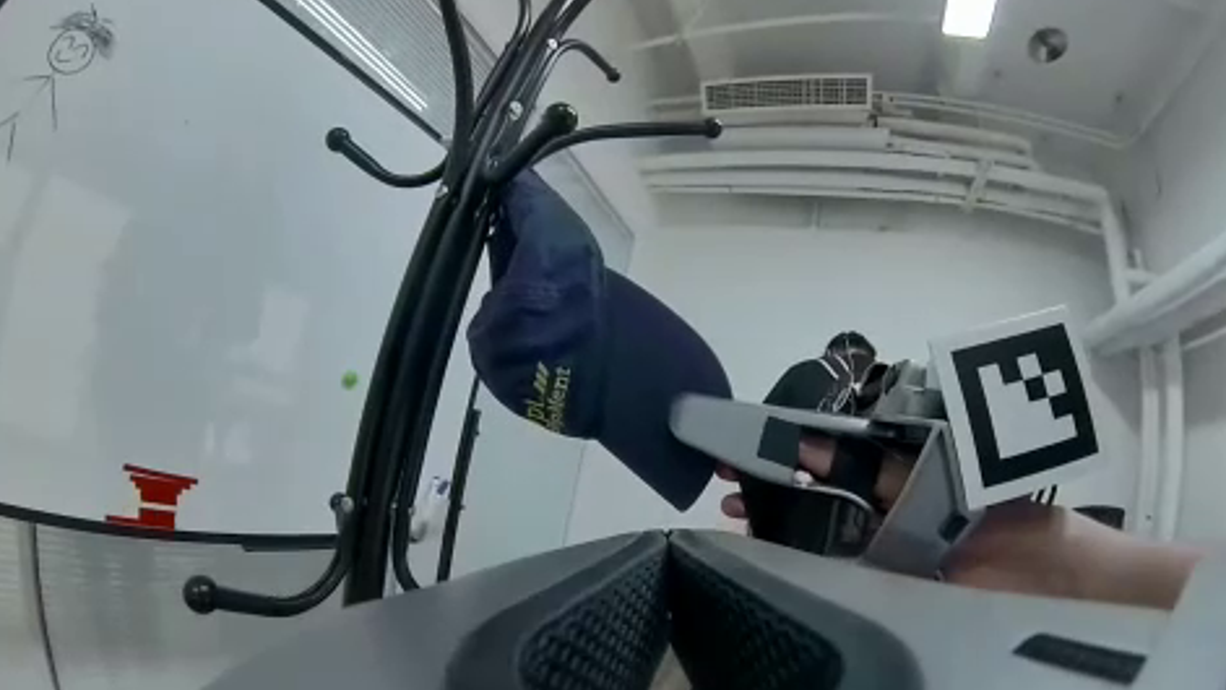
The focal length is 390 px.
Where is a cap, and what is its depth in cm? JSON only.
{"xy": [573, 345], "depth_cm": 20.6}
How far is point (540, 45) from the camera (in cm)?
32.4
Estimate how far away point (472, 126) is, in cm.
27.9
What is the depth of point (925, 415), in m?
0.139
